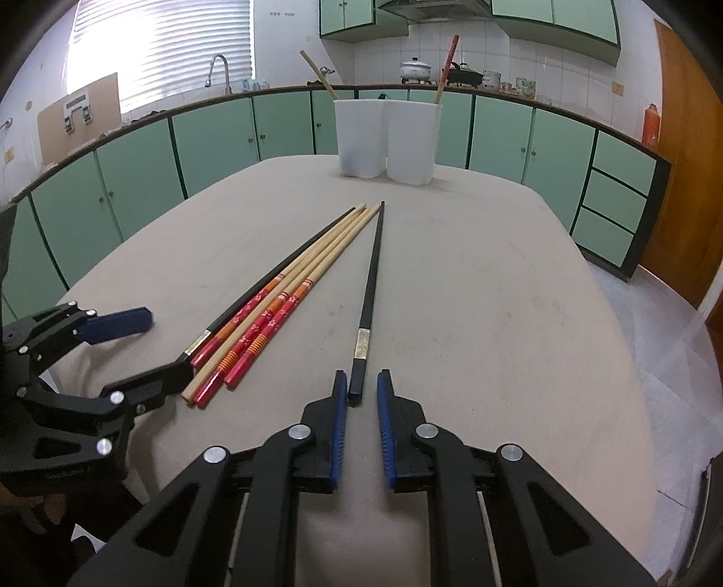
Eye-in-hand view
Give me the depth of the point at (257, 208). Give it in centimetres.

Roughly 30.8 cm.

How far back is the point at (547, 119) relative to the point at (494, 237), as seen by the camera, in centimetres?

Roughly 71.2 cm.

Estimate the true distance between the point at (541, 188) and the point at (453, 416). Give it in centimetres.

Roughly 164.2 cm.

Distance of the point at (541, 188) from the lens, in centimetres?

Roughly 122.1 cm.

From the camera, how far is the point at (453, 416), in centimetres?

Roughly 11.6 cm.

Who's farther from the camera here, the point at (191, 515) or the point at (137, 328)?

The point at (137, 328).

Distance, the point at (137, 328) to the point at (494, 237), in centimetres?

Roughly 31.6 cm.

